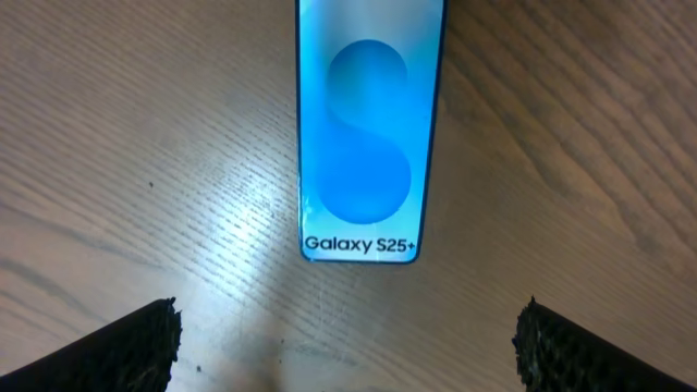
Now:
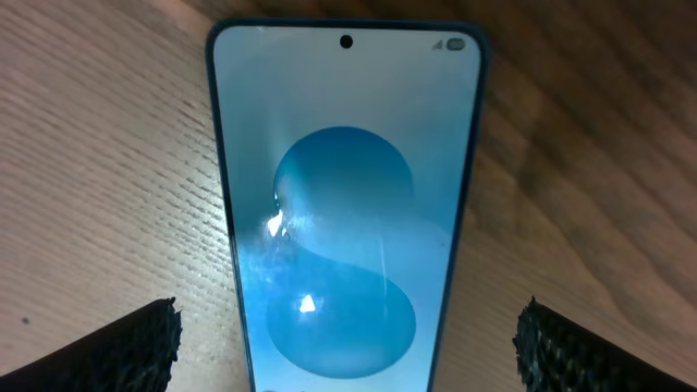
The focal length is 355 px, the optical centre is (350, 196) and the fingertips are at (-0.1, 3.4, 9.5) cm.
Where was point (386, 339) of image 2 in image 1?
[390, 191]
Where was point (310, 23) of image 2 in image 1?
out of view
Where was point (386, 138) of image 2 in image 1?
[390, 45]
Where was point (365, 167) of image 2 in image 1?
[378, 64]
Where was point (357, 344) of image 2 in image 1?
[372, 195]
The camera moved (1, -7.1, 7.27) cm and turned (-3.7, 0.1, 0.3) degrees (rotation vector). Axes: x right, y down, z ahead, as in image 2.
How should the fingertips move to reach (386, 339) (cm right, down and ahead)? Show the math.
Match in image 1: (390, 191)
Lens distortion: small
Without the rotation = (390, 191) rotated by (3.7, -0.1, -0.3) degrees = (389, 168)
Shift in y = 168 - 339 = -171 px
Pixels from centre = 168 - 196 = -28 px
Depth = (focal length · move down - pixels from centre · move ahead) / shift = (355 · (-7.1) - (-28) · 7.27) / (-171) = (-2520.5 - (-203.56)) / (-171) = -2316.94 / (-171) = 13.5 cm
Right of the camera = (x - centre x) · depth / focal length = (386 - 350) · 13.5 / 355 = 1.4 cm
Down from the camera = (y - centre y) · depth / focal length = (339 - 196) · 13.5 / 355 = 5.4 cm
From the fingertips = (right, down, depth) - fingertips = (1.4, 5.4, 13.5) - (-0.1, 3.4, 9.5) = (1.5, 2.0, 4.0) cm
Between the fingers? no
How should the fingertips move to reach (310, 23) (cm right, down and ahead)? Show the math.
Match in image 1: out of view, so can't triangulate
Depth by eye ≈ 9.3 cm
Right of the camera = (x - centre x) · depth / focal length = (310 - 350) · 9.3 / 355 = -1.0 cm
Down from the camera = (y - centre y) · depth / focal length = (23 - 196) · 9.3 / 355 = -4.5 cm
From the fingertips = (right, down, depth) - fingertips = (-1.0, -4.5, 9.3) - (-0.1, 3.4, 9.5) = (-0.9, -7.9, -0.2) cm
Between the fingers? no
